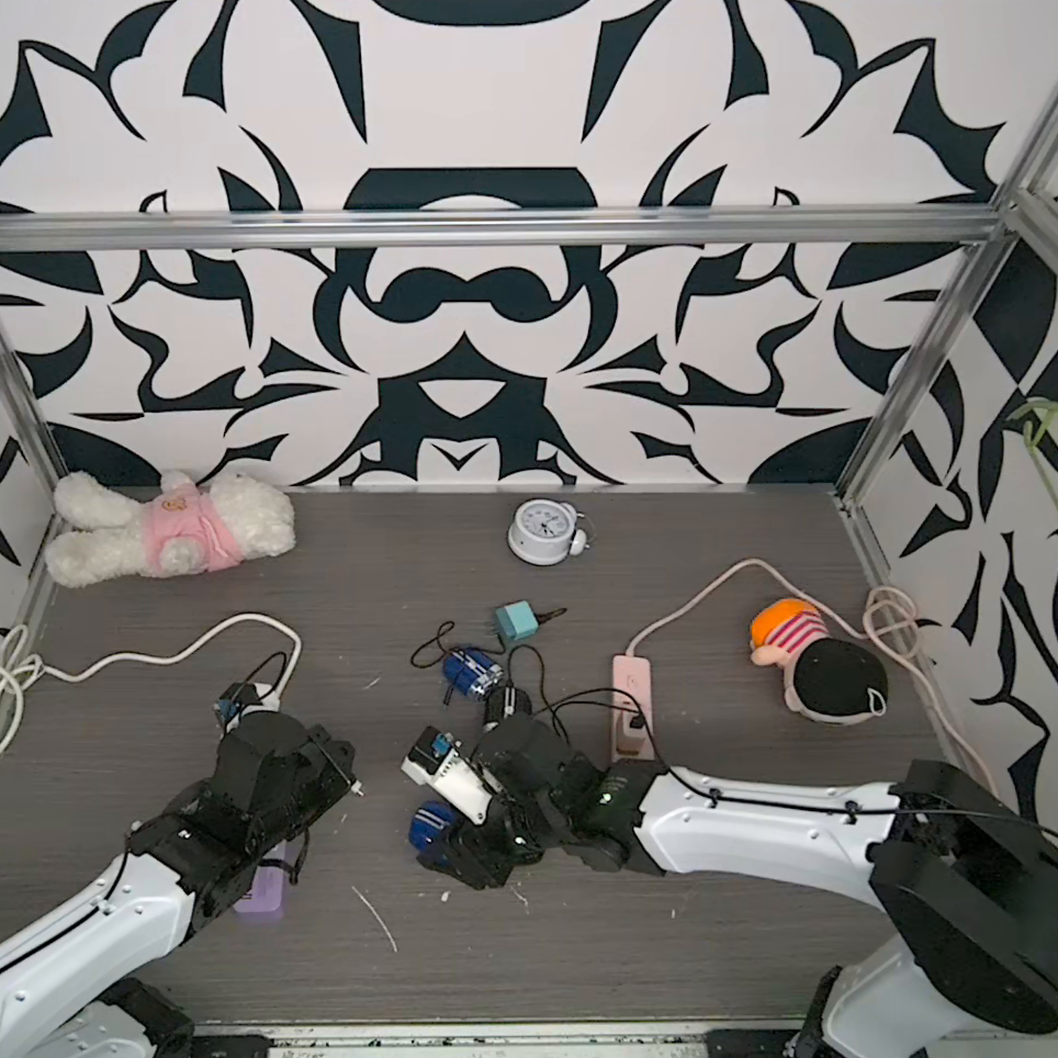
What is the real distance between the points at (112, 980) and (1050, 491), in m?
0.974
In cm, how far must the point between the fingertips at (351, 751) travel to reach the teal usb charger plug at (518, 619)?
29.6
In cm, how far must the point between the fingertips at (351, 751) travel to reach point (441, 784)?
13.0
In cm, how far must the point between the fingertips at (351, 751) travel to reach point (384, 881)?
14.3
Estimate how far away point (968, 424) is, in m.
1.023
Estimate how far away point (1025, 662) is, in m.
0.928
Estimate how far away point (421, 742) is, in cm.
75.9
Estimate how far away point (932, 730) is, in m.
0.992
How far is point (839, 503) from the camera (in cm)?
124.2
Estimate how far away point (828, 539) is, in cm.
120.9
